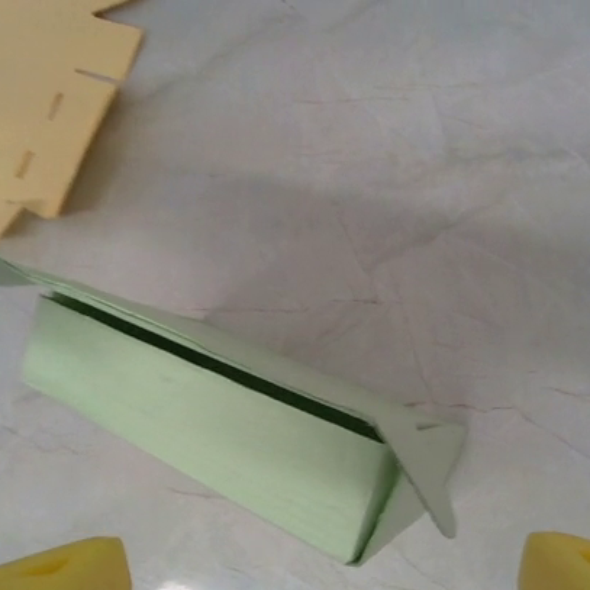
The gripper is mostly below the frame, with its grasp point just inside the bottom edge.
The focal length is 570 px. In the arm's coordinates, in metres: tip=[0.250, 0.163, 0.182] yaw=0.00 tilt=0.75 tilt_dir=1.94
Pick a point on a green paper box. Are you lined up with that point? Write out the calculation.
Green paper box: at (341, 464)
Where the gripper would land if it went straight down: (446, 514)
Offset right in the picture ≈ -0.017 m
Offset up in the picture ≈ 0.018 m
Picture right, in the arm's axes = (cos(yaw), sin(yaw)) = (cos(0.00), sin(0.00)) = (1.000, 0.000)
Picture up, in the arm's axes = (-sin(yaw), cos(yaw)) = (0.000, 1.000)
Move = offset right × picture right + offset up × picture up = -0.017 × (1.000, 0.000) + 0.018 × (0.000, 1.000) = (-0.017, 0.018) m
Target = tip + move = (0.250, 0.163) + (-0.017, 0.018) = (0.233, 0.181) m
Length of the move = √((-0.017)² + 0.018²) = 0.025 m
Lined up (within 0.02 m)? 0.025 ≥ 0.02, so no
